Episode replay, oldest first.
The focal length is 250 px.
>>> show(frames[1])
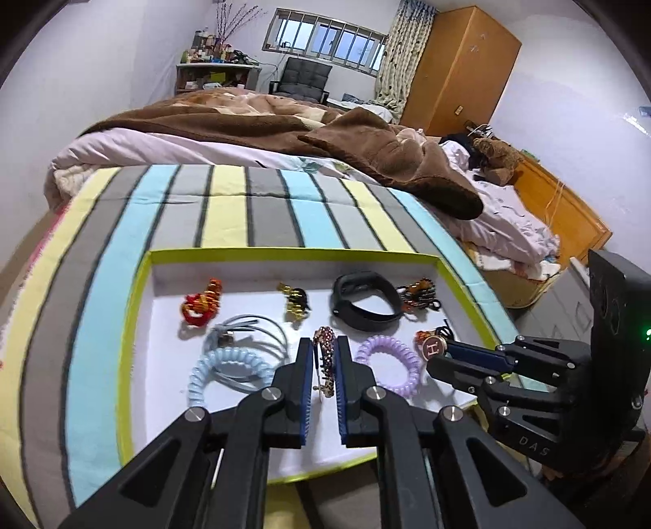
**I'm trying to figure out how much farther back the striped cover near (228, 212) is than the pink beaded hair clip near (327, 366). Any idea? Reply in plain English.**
The front-to-back separation from the pink beaded hair clip near (327, 366) back to the striped cover near (228, 212) is 135 mm.

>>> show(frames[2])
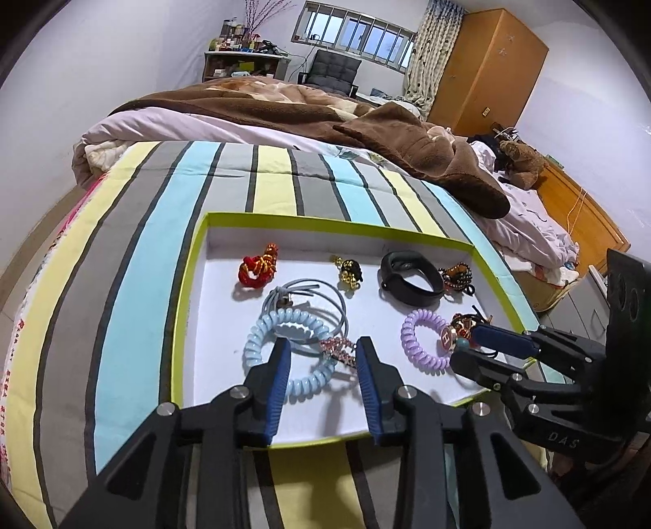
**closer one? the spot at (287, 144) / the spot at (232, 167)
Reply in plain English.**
In this photo, of the spot at (287, 144) and the spot at (232, 167), the one closer to the camera is the spot at (232, 167).

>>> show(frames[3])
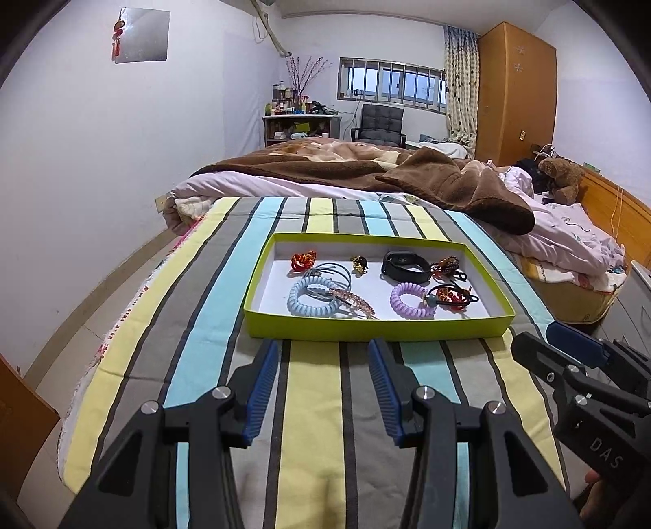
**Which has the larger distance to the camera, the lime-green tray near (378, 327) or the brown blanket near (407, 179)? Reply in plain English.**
Of the pair the lime-green tray near (378, 327) and the brown blanket near (407, 179), the one farther out is the brown blanket.

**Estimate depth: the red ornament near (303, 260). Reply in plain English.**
The red ornament near (303, 260) sits 300 mm from the camera.

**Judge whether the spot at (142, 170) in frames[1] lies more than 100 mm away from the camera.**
Yes

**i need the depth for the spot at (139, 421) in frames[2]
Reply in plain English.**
From the lens, the spot at (139, 421) in frames[2] is about 92 mm away.

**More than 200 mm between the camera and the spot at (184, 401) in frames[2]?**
No

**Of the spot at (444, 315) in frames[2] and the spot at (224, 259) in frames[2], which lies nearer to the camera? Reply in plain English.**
Comparing the spot at (444, 315) in frames[2] with the spot at (224, 259) in frames[2], the nearer to the camera is the spot at (224, 259) in frames[2].

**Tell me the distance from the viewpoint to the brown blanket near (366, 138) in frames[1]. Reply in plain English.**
Relative to the camera, the brown blanket near (366, 138) in frames[1] sits at a depth of 643 mm.

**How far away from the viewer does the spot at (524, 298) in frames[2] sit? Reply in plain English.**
The spot at (524, 298) in frames[2] sits 272 mm from the camera.

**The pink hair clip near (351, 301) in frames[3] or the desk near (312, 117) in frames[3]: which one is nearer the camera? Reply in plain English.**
Between the pink hair clip near (351, 301) in frames[3] and the desk near (312, 117) in frames[3], the one closer to the camera is the pink hair clip.

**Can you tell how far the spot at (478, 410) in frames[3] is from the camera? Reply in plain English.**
The depth of the spot at (478, 410) in frames[3] is 67 mm.

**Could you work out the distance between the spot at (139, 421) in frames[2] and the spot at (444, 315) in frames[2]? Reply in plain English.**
distance from the spot at (139, 421) in frames[2] to the spot at (444, 315) in frames[2] is roughly 243 mm

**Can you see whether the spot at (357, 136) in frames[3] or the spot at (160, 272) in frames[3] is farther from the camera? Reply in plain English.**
Out of the spot at (357, 136) in frames[3] and the spot at (160, 272) in frames[3], the one further from the camera is the spot at (357, 136) in frames[3].

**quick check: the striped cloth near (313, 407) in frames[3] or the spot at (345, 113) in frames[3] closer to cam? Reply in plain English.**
Between the spot at (345, 113) in frames[3] and the striped cloth near (313, 407) in frames[3], the nearer to the camera turns out to be the striped cloth near (313, 407) in frames[3].

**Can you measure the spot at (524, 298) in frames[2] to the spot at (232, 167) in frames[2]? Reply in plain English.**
The spot at (524, 298) in frames[2] and the spot at (232, 167) in frames[2] sit about 432 mm from each other.

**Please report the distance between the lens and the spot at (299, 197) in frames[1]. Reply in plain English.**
Looking through the camera, the spot at (299, 197) in frames[1] is about 313 mm away.

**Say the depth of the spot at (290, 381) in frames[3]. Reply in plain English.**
The distance from the camera to the spot at (290, 381) in frames[3] is 194 mm.

